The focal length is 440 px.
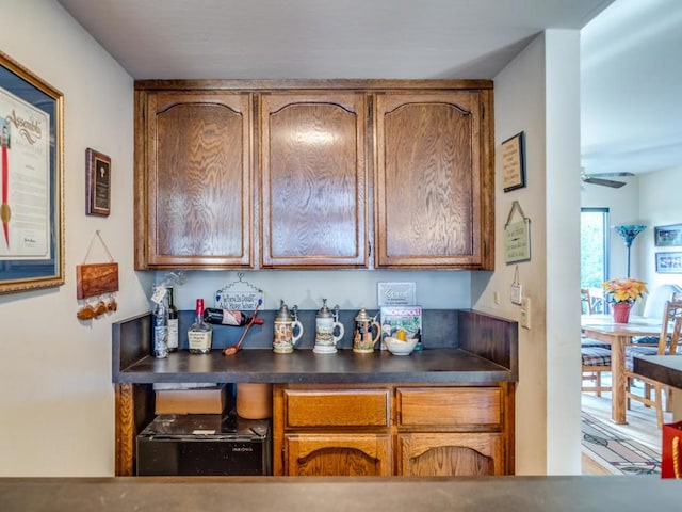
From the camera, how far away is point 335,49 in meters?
1.79

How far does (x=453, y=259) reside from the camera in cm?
212

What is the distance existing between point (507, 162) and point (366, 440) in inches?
52.4

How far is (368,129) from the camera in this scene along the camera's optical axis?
2.11 meters

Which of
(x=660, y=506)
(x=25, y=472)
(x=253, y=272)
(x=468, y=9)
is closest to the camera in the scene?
(x=660, y=506)

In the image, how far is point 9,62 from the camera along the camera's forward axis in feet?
3.84

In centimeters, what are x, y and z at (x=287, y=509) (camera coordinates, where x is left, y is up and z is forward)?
(7, -31, 55)

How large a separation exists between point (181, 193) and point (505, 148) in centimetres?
150

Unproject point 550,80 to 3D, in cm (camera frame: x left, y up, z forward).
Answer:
(-79, 66, 167)

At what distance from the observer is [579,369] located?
1.67 meters

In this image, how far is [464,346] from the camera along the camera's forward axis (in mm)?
2307

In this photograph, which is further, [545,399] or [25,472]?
[545,399]

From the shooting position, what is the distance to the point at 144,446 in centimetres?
182

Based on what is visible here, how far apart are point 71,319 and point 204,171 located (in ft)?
2.91

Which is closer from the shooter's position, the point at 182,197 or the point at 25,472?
the point at 25,472

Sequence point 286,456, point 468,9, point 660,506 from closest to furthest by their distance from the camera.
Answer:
point 660,506 < point 468,9 < point 286,456

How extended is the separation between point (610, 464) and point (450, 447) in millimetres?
1685

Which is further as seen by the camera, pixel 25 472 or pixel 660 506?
pixel 25 472

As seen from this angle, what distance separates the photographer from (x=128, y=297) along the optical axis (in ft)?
6.57

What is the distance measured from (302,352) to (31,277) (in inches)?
50.3

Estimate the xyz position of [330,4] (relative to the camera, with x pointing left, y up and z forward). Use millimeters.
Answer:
(34, 833, 1468)

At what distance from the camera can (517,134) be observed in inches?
73.7

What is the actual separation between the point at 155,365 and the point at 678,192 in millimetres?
5916
